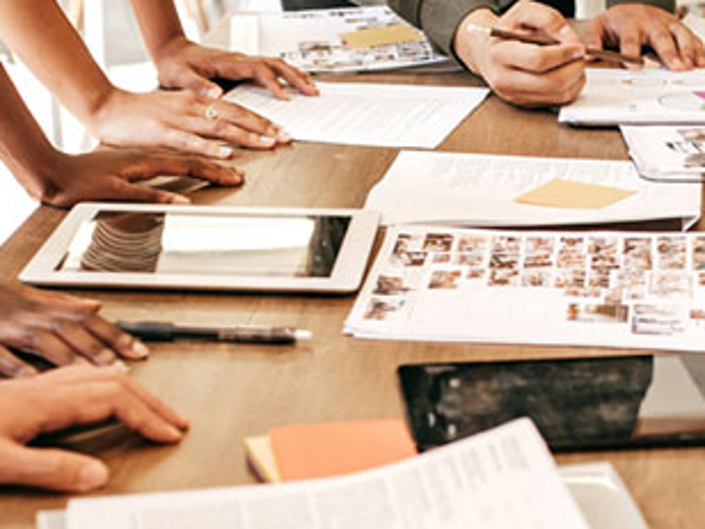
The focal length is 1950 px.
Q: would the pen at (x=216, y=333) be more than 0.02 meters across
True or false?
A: false
